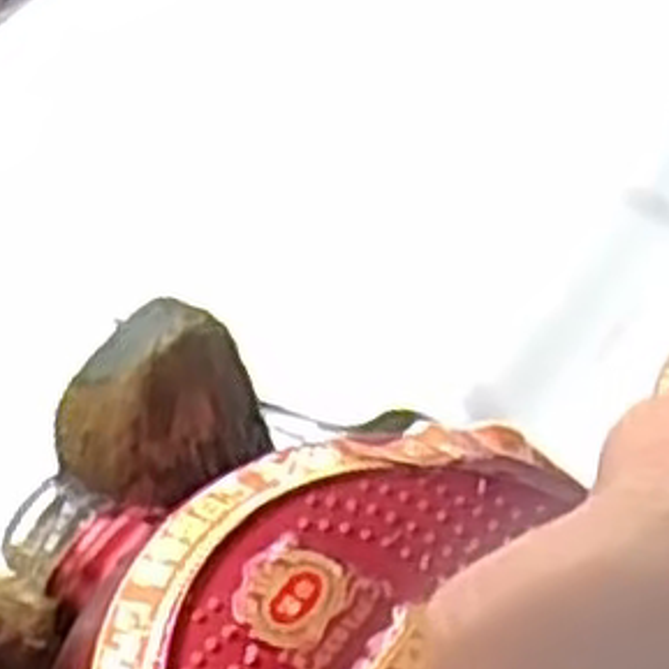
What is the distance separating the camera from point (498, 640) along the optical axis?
203 millimetres

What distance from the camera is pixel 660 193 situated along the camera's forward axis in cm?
56.0

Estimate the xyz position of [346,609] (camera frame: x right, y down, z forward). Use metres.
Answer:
(0.002, 0.048, 0.268)

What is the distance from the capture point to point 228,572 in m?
0.27

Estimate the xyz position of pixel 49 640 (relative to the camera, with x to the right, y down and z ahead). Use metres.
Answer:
(-0.054, 0.058, 0.293)

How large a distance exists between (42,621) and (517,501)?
94 millimetres

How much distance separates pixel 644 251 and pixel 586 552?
1.168 ft

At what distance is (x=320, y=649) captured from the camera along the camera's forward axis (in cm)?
26.2

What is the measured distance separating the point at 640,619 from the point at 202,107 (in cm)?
59.1

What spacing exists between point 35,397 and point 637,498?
1.548 feet

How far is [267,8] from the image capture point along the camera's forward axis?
2.513 feet

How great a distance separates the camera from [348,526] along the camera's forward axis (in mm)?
284

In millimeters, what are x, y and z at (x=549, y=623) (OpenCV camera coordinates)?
(28, 37, 202)

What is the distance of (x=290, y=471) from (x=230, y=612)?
0.04 metres

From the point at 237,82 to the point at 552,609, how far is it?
1.953 ft

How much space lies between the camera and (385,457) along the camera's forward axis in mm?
297

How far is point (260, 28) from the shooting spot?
769mm

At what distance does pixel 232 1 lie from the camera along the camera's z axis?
762 millimetres
